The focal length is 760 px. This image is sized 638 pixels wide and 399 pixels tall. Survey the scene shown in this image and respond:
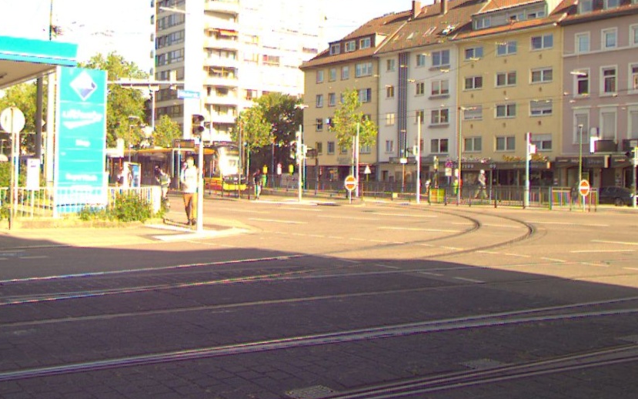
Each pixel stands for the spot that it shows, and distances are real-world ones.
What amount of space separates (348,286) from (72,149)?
39.9 feet

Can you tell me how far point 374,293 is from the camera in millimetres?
8707

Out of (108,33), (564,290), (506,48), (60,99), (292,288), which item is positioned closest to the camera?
(292,288)

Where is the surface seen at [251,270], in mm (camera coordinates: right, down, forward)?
(-930, 915, 10199)

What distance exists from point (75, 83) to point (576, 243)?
1218 centimetres

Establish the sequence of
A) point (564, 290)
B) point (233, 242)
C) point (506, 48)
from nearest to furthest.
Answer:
point (564, 290) → point (233, 242) → point (506, 48)

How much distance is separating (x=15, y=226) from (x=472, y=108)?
205 ft

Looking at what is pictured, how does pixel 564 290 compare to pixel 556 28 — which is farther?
pixel 556 28

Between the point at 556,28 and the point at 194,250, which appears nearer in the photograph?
the point at 194,250

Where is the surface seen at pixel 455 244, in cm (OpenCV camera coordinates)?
(254, 82, 1524)

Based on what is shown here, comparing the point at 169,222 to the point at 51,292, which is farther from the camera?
the point at 169,222

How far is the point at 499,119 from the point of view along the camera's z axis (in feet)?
237

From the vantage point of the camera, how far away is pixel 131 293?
7941 mm

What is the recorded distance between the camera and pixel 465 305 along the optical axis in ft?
27.0

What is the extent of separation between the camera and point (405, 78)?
264 ft

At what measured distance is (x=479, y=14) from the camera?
7404 cm

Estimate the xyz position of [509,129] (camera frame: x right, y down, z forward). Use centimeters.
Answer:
(1651, -603, 7147)

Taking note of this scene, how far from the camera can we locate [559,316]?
7829 millimetres

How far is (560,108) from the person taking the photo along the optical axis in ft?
222

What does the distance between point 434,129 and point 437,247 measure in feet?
211

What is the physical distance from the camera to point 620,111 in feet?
210

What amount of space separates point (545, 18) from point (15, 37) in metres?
54.3

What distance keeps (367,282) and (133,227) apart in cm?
943
